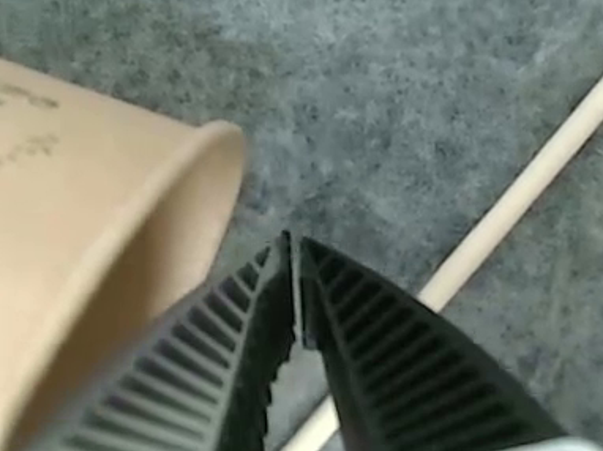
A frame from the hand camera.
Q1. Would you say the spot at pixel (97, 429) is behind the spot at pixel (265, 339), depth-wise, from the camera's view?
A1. No.

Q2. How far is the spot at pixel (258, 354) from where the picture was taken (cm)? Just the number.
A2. 10.2

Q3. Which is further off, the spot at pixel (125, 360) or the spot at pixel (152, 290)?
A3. spot at pixel (152, 290)

